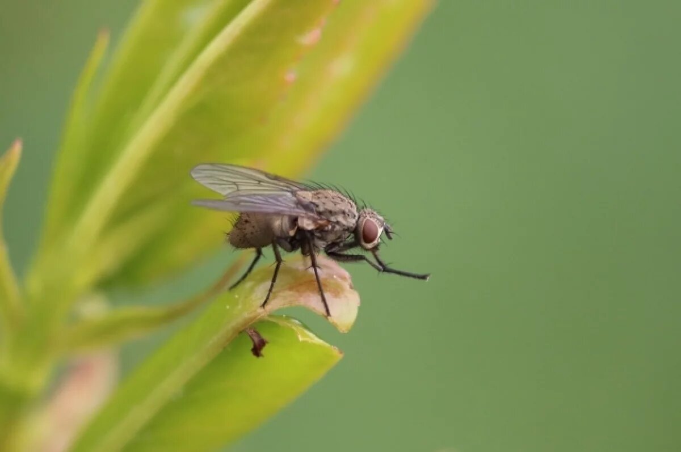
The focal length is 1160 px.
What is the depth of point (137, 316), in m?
0.040
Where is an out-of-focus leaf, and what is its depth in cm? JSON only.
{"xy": [134, 319], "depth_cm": 4.0}
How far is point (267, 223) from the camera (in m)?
0.048
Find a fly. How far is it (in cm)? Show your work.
Pixel: (293, 220)
Opposite edges: (193, 176), (428, 275)
Size in pixels = √((428 − 193)² + (275 − 176)²) = 255 px
Actual size ≈ 1.1 cm
Depth = focal length × actual size / size in pixels = 1160 × 1.1 / 255 = 5.0 cm
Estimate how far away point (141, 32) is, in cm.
3.8
